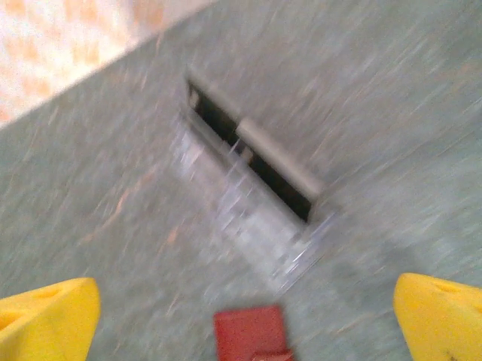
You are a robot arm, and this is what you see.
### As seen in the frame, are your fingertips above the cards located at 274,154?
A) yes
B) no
B)

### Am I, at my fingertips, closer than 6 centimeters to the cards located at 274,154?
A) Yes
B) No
B)

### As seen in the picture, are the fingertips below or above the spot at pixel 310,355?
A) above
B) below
A)

